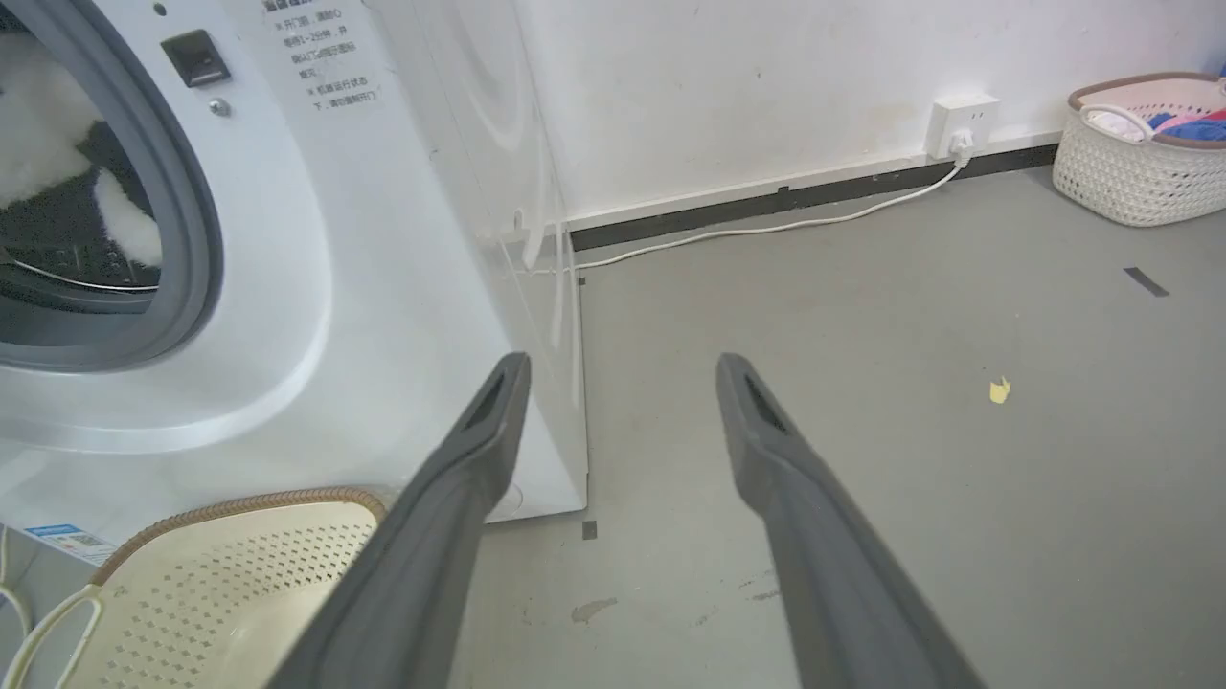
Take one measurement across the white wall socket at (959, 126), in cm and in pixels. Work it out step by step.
Real size ≈ 10.2 cm
Opposite edges: (928, 130), (994, 122)
Size in the image = sqrt((994 - 928)^2 + (130 - 122)^2) = 66 px
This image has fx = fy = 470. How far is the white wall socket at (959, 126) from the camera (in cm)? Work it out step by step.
Depth = focal length * real size / size in the image = 470 * 10.2 / 66 = 72.6 cm
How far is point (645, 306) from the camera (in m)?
0.76
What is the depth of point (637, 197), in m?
0.84
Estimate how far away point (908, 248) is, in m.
0.74
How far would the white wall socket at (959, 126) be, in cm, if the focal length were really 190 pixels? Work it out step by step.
Depth = focal length * real size / size in the image = 190 * 10.2 / 66 = 29.4 cm
